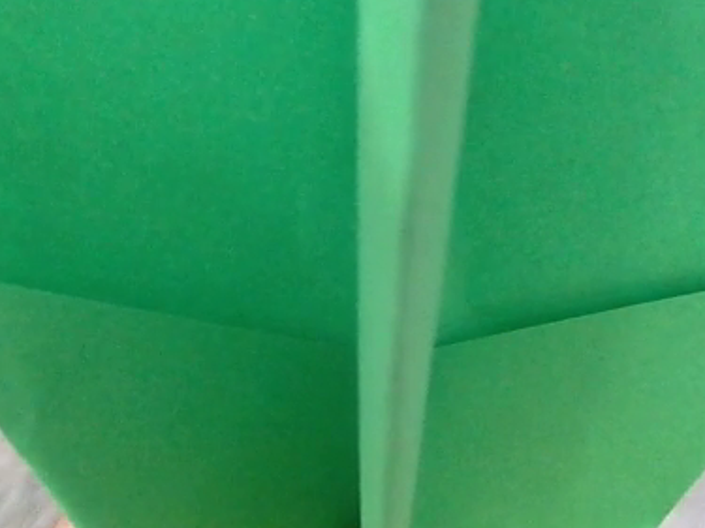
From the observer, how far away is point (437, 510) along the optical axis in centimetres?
9.6

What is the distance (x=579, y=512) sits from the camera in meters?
0.101

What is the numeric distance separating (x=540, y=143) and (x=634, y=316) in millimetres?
29

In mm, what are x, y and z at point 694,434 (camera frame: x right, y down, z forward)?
(51, 26, 106)

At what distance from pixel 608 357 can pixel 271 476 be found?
5.0cm

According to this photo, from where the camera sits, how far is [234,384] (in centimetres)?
10.2

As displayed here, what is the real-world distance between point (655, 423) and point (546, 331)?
0.022 m

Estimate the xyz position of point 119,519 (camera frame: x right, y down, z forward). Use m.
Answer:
(-0.031, 0.034, 0.098)

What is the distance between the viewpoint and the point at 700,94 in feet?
0.361

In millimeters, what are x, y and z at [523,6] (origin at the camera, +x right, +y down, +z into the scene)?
(25, -37, 106)

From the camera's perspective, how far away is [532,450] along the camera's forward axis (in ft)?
0.328

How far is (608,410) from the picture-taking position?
103 millimetres

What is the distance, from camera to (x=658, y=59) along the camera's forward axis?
4.27 inches

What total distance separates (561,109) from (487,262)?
25 mm

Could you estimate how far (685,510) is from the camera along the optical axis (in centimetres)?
13.5

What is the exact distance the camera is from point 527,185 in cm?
10.5

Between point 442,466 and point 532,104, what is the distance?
2.08 inches

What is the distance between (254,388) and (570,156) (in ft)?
0.184
